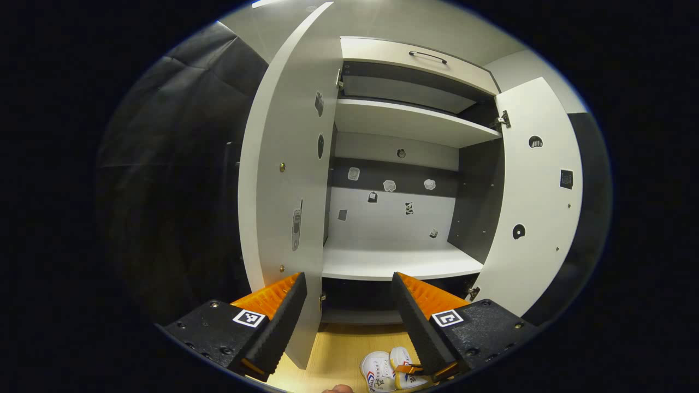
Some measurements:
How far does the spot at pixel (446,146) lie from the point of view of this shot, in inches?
Approximately 24.2in

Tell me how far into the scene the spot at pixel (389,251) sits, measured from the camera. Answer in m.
Approximately 0.526m

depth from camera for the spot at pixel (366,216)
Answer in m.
Approximately 0.660m

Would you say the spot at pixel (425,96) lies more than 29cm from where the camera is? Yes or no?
Yes

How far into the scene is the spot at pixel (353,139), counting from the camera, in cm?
Approximately 63.1cm

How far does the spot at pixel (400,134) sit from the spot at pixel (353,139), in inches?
Approximately 7.0in

